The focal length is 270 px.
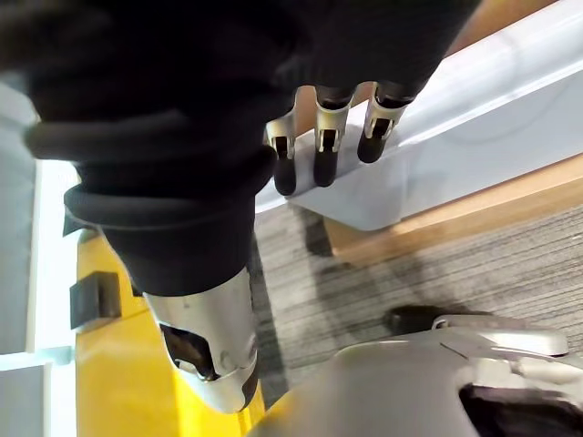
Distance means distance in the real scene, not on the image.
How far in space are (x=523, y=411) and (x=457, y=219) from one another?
1.259 feet

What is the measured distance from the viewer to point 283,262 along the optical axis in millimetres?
706

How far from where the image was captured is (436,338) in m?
0.12

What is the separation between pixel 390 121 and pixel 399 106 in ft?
0.04

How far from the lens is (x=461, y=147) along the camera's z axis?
21.5 cm

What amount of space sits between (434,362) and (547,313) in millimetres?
574

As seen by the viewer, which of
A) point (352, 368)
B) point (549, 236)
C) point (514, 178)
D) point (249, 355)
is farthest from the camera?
point (549, 236)

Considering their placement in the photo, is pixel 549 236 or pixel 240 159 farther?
pixel 549 236

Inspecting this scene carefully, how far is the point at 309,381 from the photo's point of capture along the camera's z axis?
81 millimetres

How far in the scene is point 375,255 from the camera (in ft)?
1.74

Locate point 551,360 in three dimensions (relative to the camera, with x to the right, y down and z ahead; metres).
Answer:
(0.083, 0.041, 0.085)

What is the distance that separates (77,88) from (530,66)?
171 mm

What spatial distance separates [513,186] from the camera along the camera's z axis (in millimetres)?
370

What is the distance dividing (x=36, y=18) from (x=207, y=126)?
0.03 metres

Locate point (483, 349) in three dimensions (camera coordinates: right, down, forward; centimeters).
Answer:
(7.1, 4.4, 9.9)

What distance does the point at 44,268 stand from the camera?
3.219ft

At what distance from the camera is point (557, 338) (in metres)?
0.27

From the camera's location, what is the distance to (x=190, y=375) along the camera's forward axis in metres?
0.10

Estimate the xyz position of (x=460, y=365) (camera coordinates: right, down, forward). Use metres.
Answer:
(0.052, 0.041, 0.083)

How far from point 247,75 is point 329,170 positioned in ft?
0.34

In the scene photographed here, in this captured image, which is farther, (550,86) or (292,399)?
(550,86)

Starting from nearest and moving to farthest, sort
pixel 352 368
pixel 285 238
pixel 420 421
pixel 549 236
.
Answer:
pixel 420 421 → pixel 352 368 → pixel 549 236 → pixel 285 238
